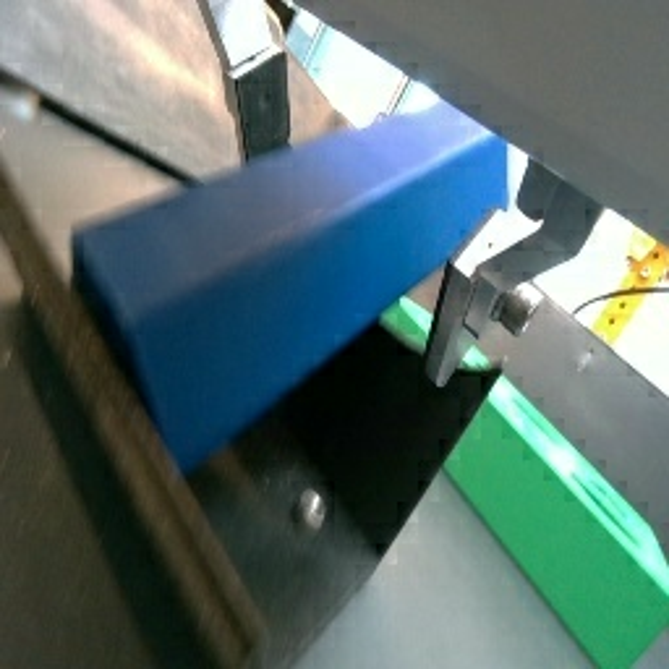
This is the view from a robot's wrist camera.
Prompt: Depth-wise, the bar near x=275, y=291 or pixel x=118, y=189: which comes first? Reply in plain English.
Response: The bar near x=275, y=291, I think.

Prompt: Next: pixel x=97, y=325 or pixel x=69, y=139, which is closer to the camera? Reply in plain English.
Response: Pixel x=97, y=325 is closer.

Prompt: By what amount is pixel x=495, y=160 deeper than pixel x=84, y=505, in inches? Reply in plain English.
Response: My estimate is 2.8 inches.

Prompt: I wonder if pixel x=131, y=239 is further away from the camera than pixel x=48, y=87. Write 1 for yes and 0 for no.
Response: 0

